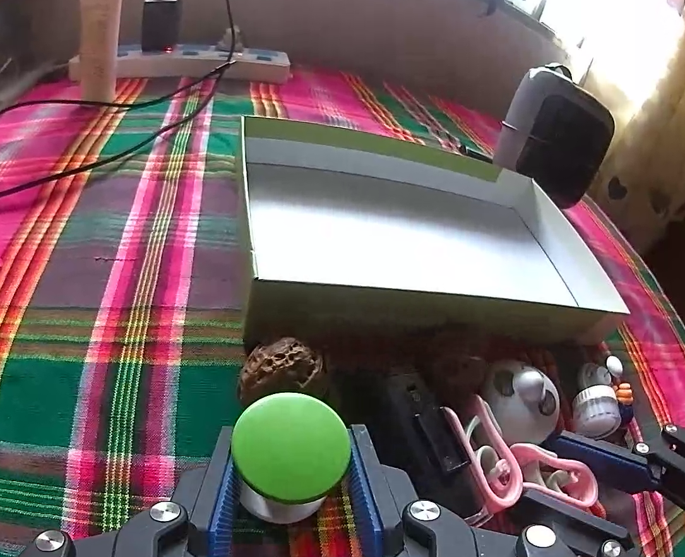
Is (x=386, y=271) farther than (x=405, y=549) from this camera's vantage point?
Yes

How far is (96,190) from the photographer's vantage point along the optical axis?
193mm

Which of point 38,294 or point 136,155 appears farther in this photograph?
point 136,155

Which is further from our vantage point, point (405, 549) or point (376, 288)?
point (376, 288)

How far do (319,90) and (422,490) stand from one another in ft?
1.386

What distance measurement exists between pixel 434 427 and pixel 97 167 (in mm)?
233

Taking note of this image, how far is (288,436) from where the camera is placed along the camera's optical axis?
98 millimetres

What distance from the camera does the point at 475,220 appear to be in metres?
0.279

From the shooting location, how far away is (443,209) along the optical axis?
0.274 meters

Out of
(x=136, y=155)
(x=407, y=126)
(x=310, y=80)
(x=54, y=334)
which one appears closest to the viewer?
(x=54, y=334)

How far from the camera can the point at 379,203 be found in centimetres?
25.2

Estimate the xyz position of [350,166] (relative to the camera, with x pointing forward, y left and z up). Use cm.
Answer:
(26.3, -0.7, 7.8)

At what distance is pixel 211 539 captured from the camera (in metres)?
0.063

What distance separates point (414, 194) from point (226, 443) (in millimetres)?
224

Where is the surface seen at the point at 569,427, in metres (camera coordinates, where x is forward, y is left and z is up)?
(0.171, -0.124, -0.073)

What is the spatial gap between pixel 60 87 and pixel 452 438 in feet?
1.554

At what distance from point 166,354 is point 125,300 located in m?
0.035

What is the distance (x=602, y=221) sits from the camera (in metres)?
0.442

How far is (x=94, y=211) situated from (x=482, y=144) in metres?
0.432

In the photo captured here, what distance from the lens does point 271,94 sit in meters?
0.366

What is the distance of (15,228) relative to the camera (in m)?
0.157

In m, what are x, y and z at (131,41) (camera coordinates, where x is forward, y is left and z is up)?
(0.433, 0.287, 0.365)

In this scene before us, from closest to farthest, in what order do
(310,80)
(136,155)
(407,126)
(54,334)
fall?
1. (54,334)
2. (136,155)
3. (407,126)
4. (310,80)
